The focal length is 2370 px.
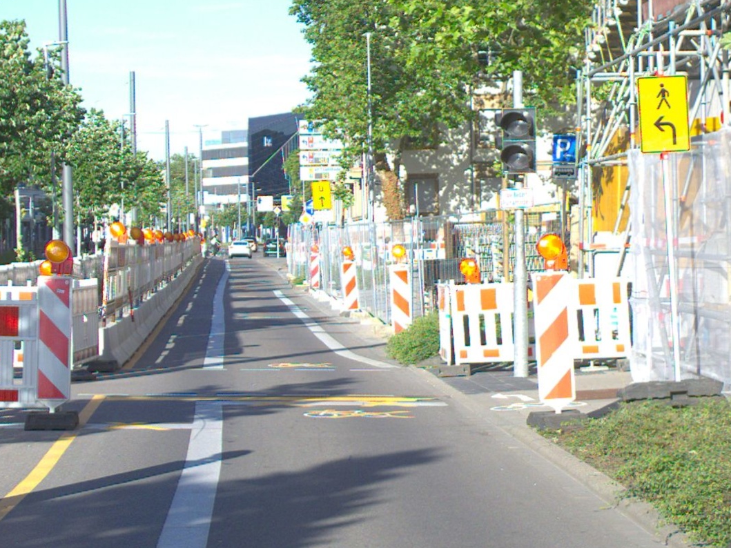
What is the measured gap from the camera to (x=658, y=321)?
2407 centimetres

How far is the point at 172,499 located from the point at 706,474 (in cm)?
320

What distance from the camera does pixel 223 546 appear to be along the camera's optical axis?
1197cm

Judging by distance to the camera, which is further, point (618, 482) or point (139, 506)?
point (618, 482)

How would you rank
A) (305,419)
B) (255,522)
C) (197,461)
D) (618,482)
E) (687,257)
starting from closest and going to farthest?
(255,522)
(618,482)
(197,461)
(305,419)
(687,257)

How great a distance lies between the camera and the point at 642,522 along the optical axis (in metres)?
13.2

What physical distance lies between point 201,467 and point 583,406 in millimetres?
6430

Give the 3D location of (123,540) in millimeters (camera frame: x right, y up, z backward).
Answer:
(-1255, -1373, -12283)

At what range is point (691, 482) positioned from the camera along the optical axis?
13.2 meters

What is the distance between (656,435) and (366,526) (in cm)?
371

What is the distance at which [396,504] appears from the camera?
1396 centimetres

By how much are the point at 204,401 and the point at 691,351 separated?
473 cm

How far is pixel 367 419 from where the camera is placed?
2056cm

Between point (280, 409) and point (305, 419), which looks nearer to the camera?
point (305, 419)

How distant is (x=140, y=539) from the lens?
12254mm

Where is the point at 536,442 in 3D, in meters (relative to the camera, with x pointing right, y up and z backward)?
(1.36, -1.33, -18.77)

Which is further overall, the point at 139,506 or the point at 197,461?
the point at 197,461

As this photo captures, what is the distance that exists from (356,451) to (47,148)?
120ft

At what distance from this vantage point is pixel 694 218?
21.5 meters

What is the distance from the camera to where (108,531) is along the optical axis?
12523mm

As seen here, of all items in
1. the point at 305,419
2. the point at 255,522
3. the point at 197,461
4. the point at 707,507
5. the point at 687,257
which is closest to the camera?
the point at 707,507

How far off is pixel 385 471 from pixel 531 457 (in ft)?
5.20

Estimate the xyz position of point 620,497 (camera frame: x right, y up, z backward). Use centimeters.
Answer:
(156, -136, -1441)
